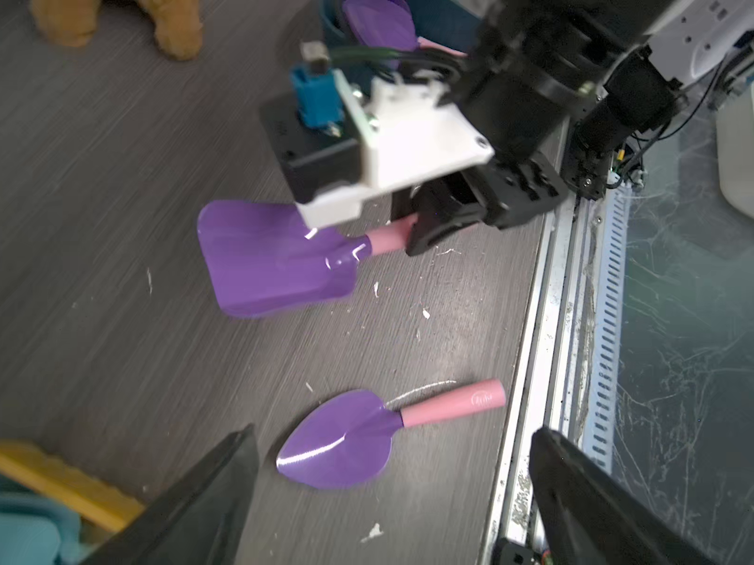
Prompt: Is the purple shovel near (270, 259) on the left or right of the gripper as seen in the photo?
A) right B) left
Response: B) left

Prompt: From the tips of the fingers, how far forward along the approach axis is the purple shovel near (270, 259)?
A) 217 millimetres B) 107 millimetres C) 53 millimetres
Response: B) 107 millimetres

